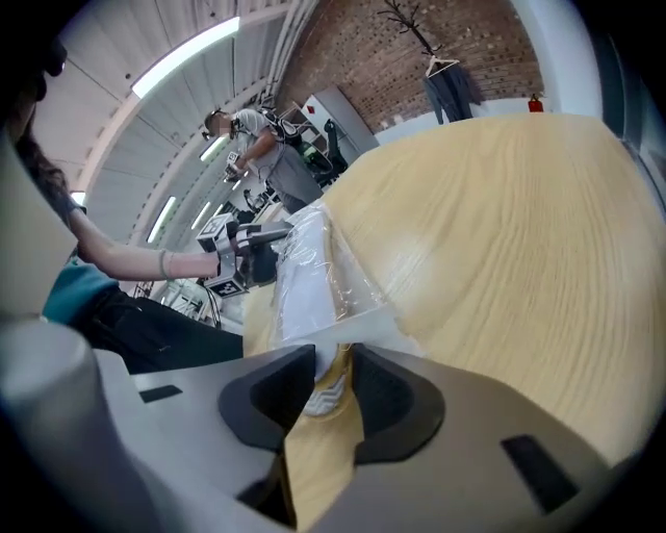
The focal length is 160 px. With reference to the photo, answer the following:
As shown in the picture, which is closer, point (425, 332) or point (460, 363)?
point (460, 363)

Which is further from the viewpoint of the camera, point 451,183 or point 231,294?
point 231,294

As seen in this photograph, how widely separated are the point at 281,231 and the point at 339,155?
8.342 ft

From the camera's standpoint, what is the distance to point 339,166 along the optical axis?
2.27m

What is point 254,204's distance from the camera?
4268mm

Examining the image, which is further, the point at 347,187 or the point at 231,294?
the point at 347,187

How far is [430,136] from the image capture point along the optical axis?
0.23 meters

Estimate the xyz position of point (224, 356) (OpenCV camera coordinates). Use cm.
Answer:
(-20.0, 16.4, 23.0)

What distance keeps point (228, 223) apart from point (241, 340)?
8.78 inches

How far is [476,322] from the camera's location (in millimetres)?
68

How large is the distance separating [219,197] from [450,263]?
643.4 centimetres

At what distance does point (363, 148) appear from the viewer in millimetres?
2371

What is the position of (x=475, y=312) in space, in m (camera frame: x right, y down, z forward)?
(0.081, 0.026, 0.070)

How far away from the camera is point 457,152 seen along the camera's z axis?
0.511 ft

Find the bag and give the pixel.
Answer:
(349,276)

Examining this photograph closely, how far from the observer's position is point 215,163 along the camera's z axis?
11.824 feet

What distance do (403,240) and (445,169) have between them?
0.12m

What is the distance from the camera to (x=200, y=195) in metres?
3.87
